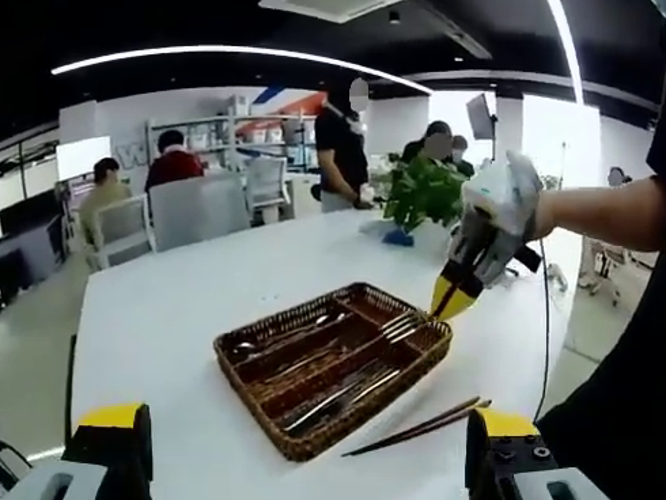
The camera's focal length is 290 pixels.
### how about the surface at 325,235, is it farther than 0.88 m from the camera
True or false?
True.

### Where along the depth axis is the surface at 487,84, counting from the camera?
About 4.049 m from the camera.

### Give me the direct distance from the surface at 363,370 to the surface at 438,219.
Just about 0.612 m.

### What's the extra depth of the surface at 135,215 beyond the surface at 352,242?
The surface at 135,215 sits 0.601 m further back.

